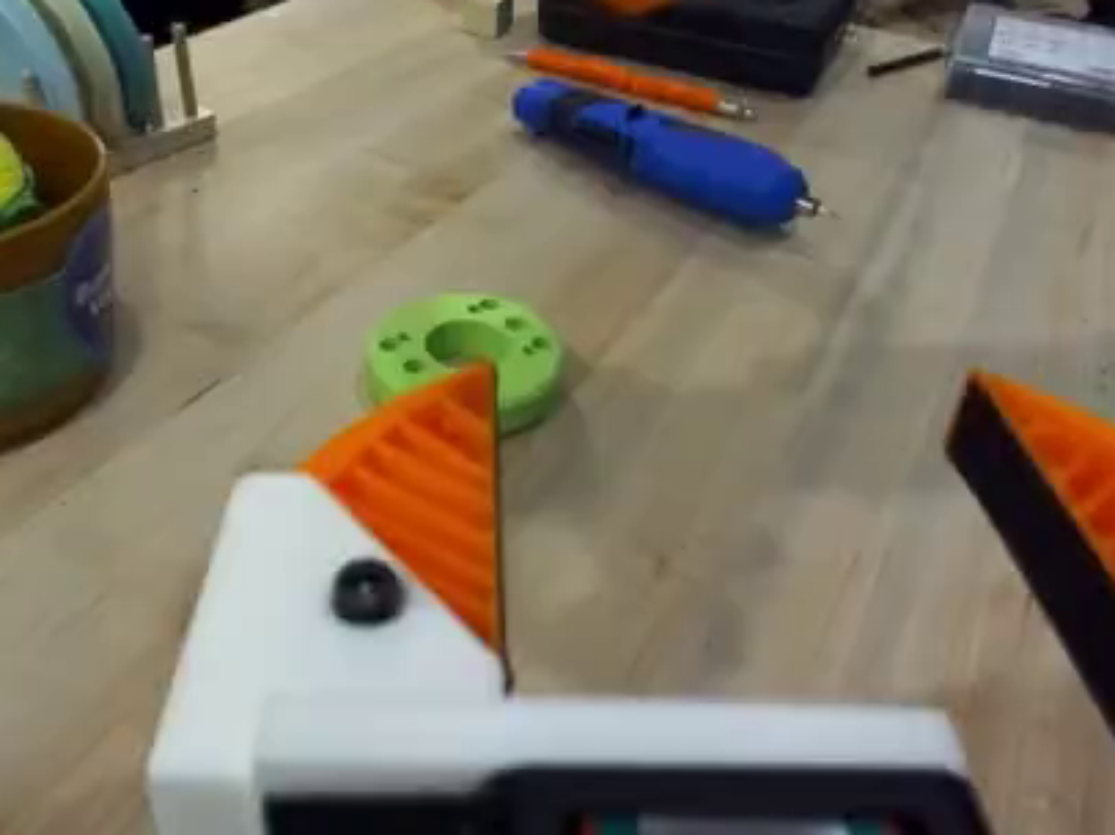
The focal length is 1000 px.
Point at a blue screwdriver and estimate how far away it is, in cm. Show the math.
Position in the image: (698, 163)
Edge pixels: (514, 99), (829, 212)
Size in pixels = sqrt((829 - 514)^2 + (212 - 99)^2) = 335 px
True size: about 21.5 cm
Distance = focal length * true size / size in pixels = 1000 * 21.5 / 335 = 64.2 cm
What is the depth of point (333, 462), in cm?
16.0
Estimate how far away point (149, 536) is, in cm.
37.3
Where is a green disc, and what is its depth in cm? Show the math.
Position in the image: (460, 328)
Edge pixels: (372, 334), (559, 378)
Size in pixels = sqrt((559 - 372)^2 + (378 - 334)^2) = 192 px
True size: about 8.7 cm
Distance = focal length * true size / size in pixels = 1000 * 8.7 / 192 = 45.3 cm
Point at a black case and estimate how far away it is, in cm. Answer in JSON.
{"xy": [753, 34], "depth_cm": 75.3}
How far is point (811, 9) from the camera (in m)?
0.768
